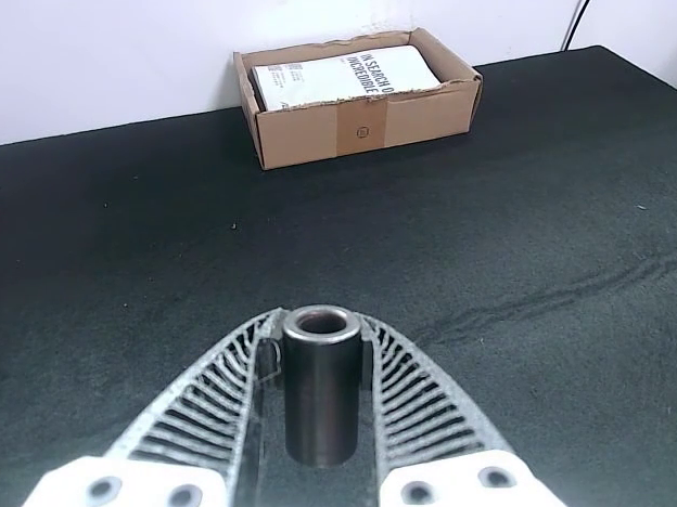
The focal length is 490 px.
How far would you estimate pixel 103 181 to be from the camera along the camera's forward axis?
0.381 meters

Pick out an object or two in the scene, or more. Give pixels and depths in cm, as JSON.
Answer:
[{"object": "sleeve", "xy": [320, 403], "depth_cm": 11.8}]

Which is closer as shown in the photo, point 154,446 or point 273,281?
point 154,446

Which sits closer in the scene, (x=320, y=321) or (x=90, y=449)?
(x=320, y=321)

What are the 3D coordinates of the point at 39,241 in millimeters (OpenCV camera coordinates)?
(-201, -8, 336)

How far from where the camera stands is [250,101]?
0.362 meters

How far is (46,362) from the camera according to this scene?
269 millimetres

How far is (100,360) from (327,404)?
197 mm

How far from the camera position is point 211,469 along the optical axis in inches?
3.19

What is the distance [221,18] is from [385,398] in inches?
15.57

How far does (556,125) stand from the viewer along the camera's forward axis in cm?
43.3

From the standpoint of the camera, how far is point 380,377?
4.12 inches

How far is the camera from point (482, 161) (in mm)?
396

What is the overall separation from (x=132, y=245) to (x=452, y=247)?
0.703 feet

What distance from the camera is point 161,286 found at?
0.306 meters

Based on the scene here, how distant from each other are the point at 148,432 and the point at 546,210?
330 millimetres

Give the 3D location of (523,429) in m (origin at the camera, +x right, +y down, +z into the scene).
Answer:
(0.091, 0.086, 0.239)

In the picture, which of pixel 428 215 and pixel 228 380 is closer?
pixel 228 380
